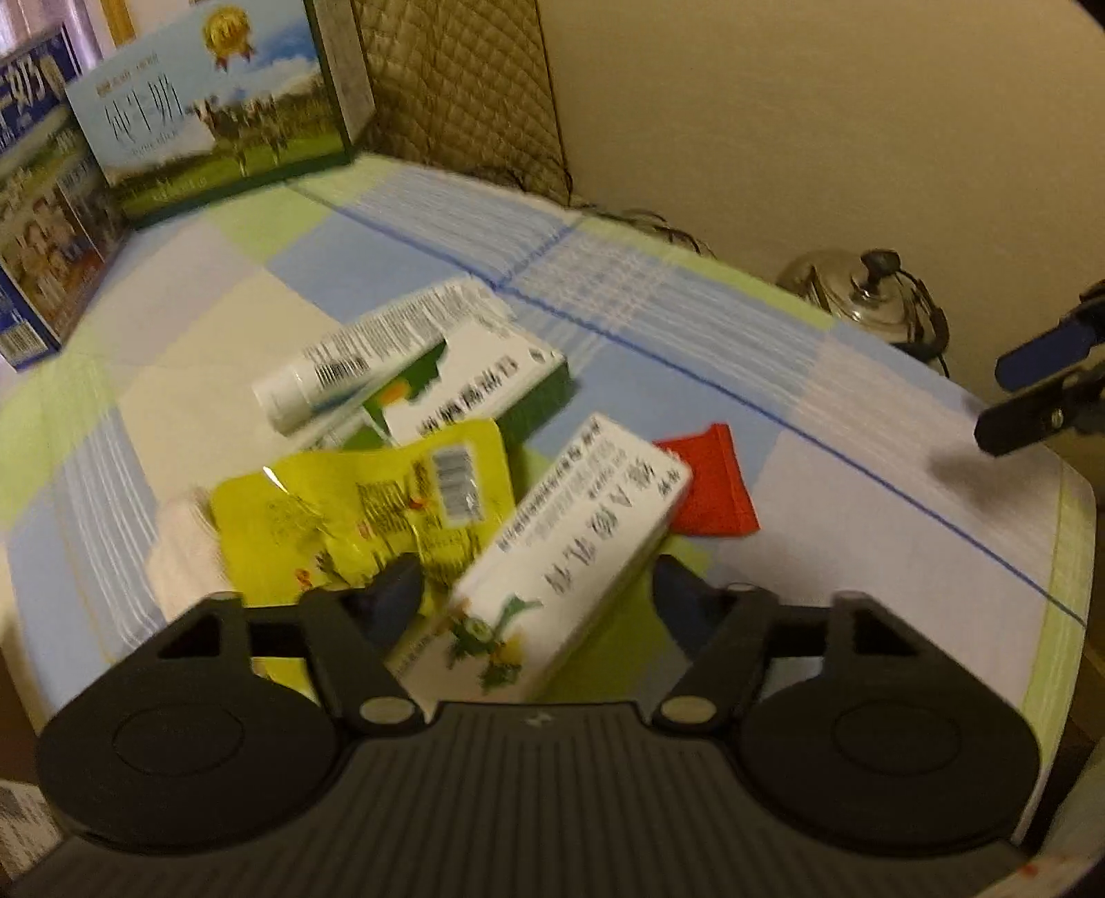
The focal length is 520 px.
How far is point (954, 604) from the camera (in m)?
0.152
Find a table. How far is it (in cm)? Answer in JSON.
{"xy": [864, 443], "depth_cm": 20.0}
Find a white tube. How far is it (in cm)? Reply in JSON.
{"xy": [360, 367], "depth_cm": 22.8}
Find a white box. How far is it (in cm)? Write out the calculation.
Pixel: (567, 553)
Opposite edges: (494, 536), (596, 619)
Span in pixels = √((596 − 494)² + (619 − 536)²) = 132 px
Physical span ≈ 3.9 cm
Distance from the camera = focal length × physical span ÷ span in pixels = 520 × 3.9 ÷ 132 = 15.4 cm
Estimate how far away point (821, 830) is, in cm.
3.5
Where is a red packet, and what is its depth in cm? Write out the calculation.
Pixel: (712, 484)
Opposite edges: (689, 435), (718, 537)
Span in pixels = √((718 − 689)² + (537 − 435)²) = 106 px
Physical span ≈ 3.9 cm
Distance from the camera = focal length × physical span ÷ span in pixels = 520 × 3.9 ÷ 106 = 19.1 cm
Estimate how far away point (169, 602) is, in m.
0.165
